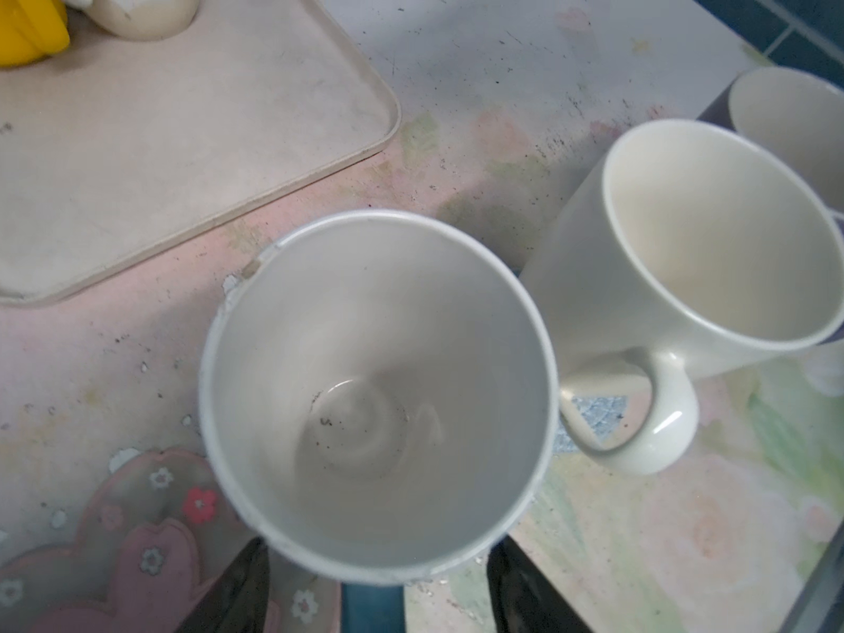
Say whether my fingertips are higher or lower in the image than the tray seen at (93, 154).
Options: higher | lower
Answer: lower
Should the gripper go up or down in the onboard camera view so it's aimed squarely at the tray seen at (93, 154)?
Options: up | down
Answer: up
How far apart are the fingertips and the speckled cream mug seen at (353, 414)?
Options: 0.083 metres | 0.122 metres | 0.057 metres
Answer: 0.083 metres
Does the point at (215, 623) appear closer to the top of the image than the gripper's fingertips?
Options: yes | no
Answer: no
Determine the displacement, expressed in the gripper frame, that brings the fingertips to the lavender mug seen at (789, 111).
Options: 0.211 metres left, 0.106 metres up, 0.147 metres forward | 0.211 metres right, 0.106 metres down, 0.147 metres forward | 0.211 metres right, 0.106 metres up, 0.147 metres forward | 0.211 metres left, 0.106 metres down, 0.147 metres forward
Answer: 0.211 metres right, 0.106 metres up, 0.147 metres forward
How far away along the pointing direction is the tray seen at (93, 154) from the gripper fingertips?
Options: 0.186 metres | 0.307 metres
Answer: 0.186 metres
